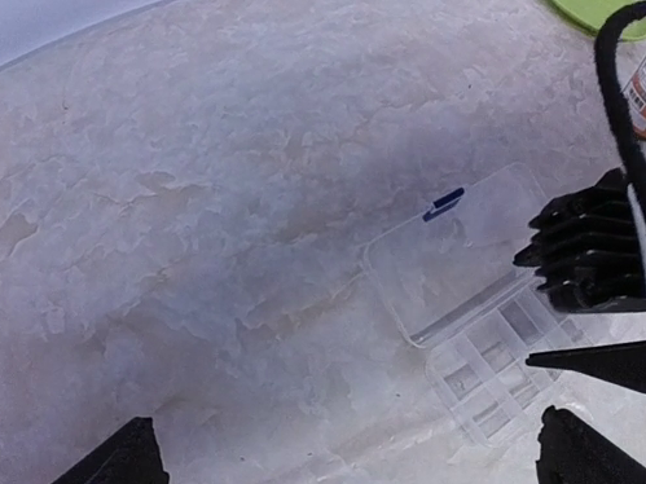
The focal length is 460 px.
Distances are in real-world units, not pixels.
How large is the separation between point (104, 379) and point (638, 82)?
448mm

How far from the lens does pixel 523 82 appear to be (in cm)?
35.0

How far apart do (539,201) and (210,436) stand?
0.855 feet

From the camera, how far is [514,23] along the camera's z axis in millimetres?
389

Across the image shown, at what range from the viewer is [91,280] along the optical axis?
26.0cm

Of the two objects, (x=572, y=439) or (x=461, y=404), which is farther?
(x=461, y=404)

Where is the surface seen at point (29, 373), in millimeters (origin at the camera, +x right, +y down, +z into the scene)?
(-178, 81, 231)

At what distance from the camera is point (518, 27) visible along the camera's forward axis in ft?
1.269

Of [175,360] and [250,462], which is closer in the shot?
[250,462]

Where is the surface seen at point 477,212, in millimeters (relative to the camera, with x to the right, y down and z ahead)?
(102, -19, 291)

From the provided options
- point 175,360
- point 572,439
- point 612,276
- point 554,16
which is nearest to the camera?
point 572,439

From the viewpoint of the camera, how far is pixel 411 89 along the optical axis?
33.7cm

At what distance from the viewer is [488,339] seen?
0.253m

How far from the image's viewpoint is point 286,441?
22.6cm

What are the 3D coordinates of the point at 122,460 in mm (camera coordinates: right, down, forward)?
(-41, 45, 80)

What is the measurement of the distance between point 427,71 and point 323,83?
0.288 ft

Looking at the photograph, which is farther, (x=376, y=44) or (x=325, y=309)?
(x=376, y=44)

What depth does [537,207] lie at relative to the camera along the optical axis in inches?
11.61

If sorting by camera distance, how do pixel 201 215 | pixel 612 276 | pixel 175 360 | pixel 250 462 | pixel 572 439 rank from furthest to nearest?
1. pixel 201 215
2. pixel 175 360
3. pixel 250 462
4. pixel 612 276
5. pixel 572 439

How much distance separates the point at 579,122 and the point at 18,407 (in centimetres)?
46.0

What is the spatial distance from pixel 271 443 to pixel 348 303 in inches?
3.55

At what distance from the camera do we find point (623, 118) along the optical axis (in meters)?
0.097

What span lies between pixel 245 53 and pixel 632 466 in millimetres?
366
